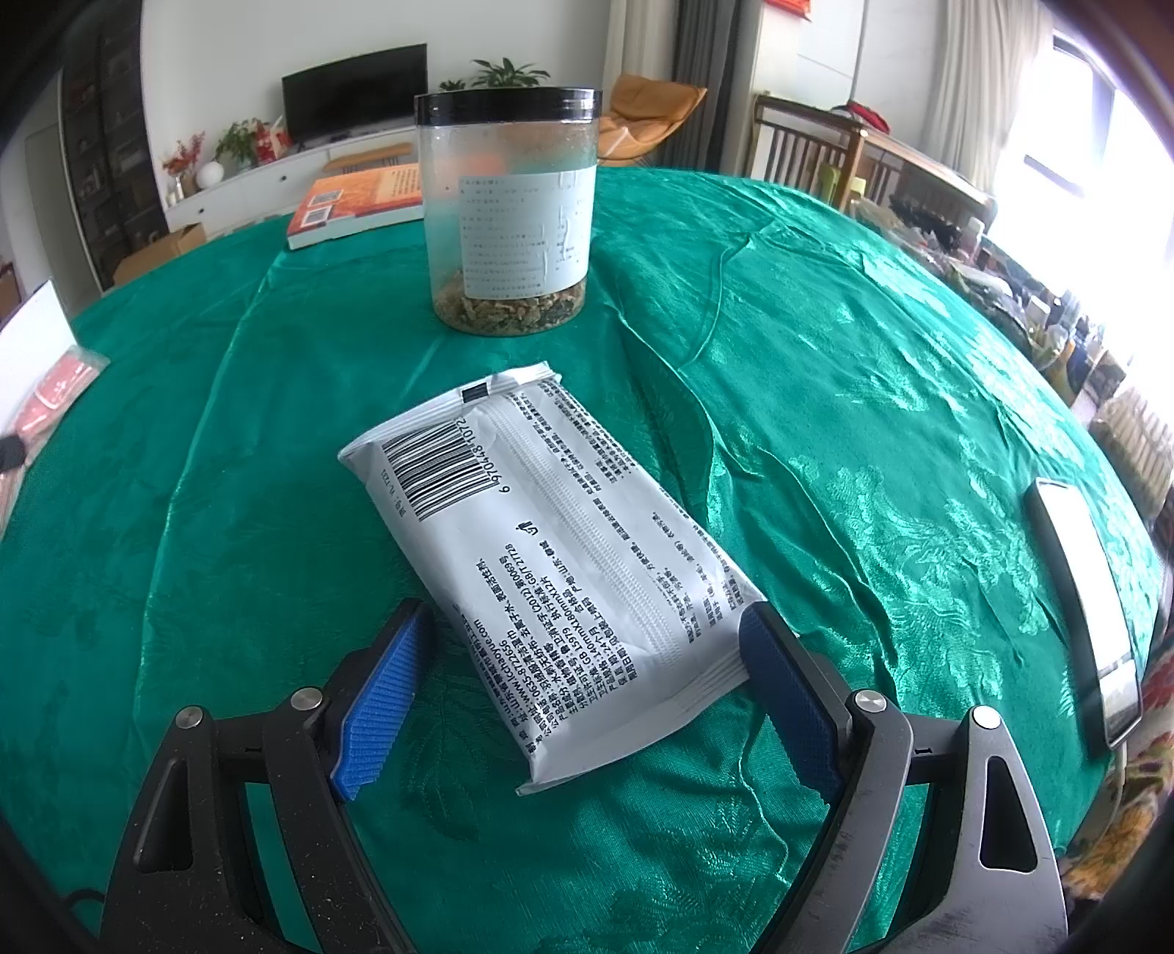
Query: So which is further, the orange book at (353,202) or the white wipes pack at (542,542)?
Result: The farther one is the orange book.
